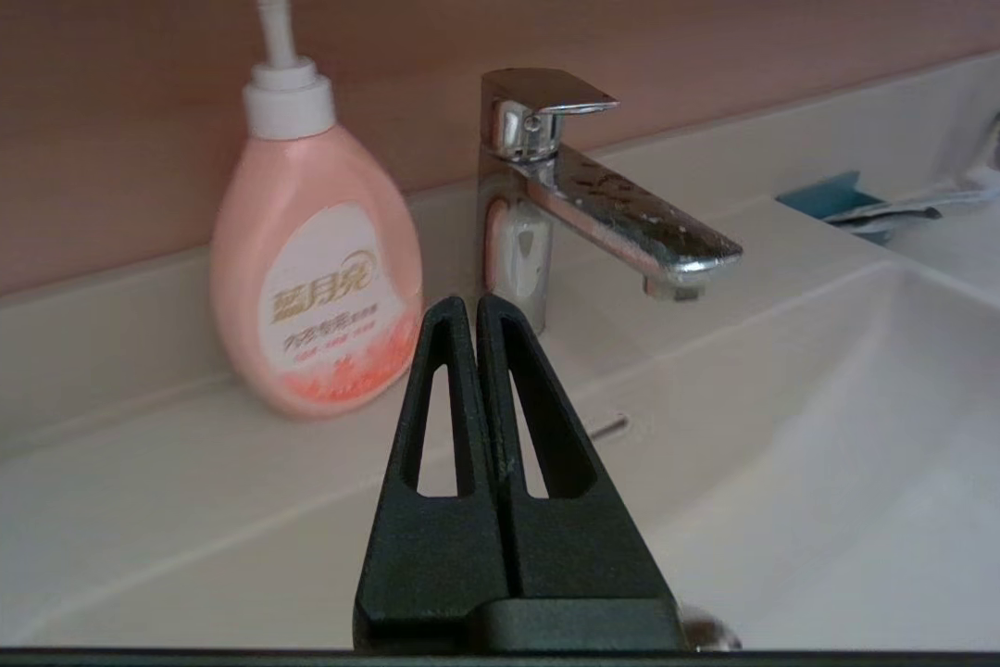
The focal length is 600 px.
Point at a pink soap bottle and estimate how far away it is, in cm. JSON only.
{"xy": [316, 251], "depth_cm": 29.3}
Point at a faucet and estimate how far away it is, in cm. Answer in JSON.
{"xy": [546, 186], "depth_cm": 27.7}
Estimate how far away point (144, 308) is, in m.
0.343
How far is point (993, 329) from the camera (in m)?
0.387
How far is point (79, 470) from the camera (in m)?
0.329
